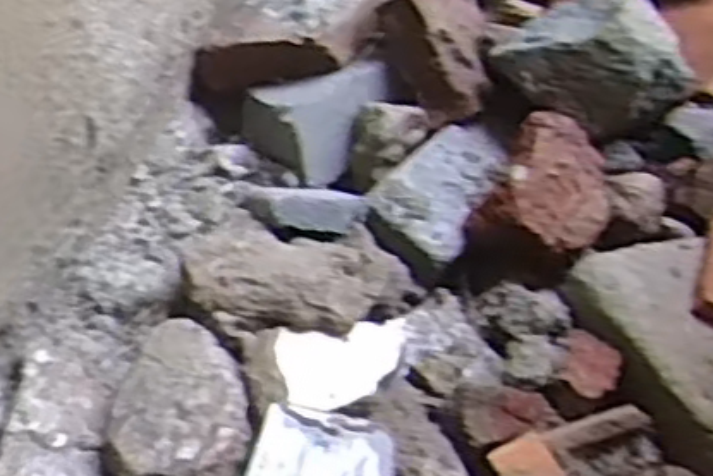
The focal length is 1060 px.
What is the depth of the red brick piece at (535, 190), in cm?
75.2
